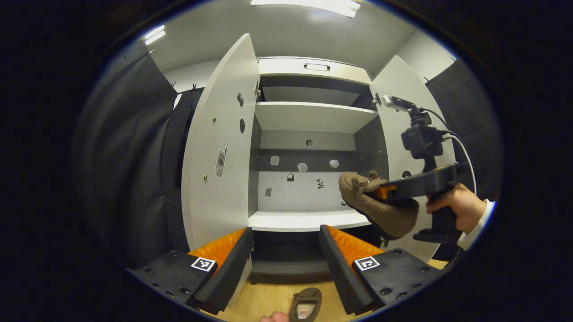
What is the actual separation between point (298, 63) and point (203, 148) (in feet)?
2.180

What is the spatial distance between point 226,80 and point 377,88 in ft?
1.855

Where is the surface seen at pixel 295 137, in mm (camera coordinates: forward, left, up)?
(746, -60, 159)

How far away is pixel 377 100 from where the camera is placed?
44.2 centimetres

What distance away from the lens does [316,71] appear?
1.723ft

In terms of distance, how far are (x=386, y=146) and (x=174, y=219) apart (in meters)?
1.346

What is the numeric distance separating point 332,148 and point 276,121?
1.098ft

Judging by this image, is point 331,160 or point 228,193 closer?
point 228,193

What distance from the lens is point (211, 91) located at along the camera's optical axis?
0.570 feet

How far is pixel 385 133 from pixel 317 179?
1.369ft

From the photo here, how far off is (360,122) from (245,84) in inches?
20.56

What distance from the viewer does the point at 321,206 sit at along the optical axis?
2.275ft

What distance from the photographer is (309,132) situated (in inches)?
29.43

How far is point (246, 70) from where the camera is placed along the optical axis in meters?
0.331

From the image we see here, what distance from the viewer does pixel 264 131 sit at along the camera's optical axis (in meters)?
0.753

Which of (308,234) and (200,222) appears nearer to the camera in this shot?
(200,222)

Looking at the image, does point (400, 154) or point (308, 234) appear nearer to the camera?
point (400, 154)

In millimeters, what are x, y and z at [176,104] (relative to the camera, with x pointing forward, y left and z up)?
(810, 862, 537)

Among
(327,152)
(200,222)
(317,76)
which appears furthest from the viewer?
(327,152)

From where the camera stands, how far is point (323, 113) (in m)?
0.535

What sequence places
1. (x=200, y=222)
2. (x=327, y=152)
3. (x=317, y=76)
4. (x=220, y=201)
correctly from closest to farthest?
(x=200, y=222)
(x=220, y=201)
(x=317, y=76)
(x=327, y=152)

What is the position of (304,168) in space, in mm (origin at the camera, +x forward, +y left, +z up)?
(726, -101, -28)

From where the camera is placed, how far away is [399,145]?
0.350 m
